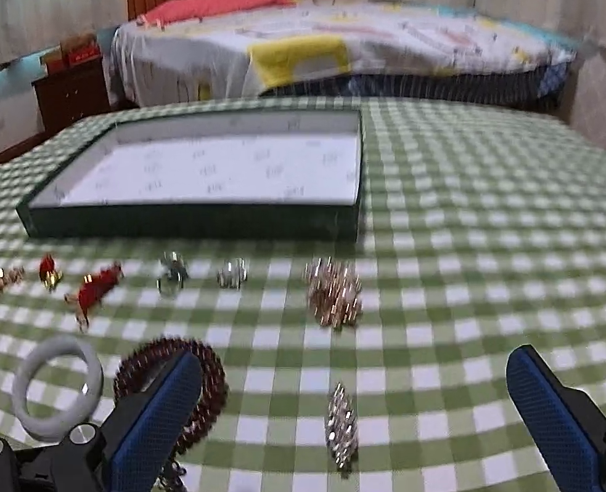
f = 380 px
Prompt: Determine whether the tray at pixel x=202, y=214 is positioned at a distance of less than 8 in from the camera. Reply YES or NO.
Response: NO

Prompt: Determine whether point x=397, y=134 is positioned at a distance of less than 30 in from the camera. Reply YES or NO.
Response: YES

Prompt: Determine whether point x=370, y=89 is positioned at a distance of less than 15 in from the camera. Reply YES or NO.
Response: NO

Prompt: Determine whether point x=519, y=179 is positioned at a distance of less than 20 in from the camera. Reply YES or NO.
Response: YES

Prompt: Determine whether point x=85, y=333 is positioned at a distance of less than 6 in from the camera. Reply YES or NO.
Response: NO

Prompt: Determine whether point x=488, y=437 is positioned at a distance of less than 9 in from the camera. Reply YES or NO.
Response: YES

Prompt: Distance of point x=542, y=416 from the lens, in inches?
Response: The camera is 3.0 in from point x=542, y=416.

Prompt: What's the depth of point x=201, y=96 in this frame, in inches?
Response: Point x=201, y=96 sits about 33.2 in away.

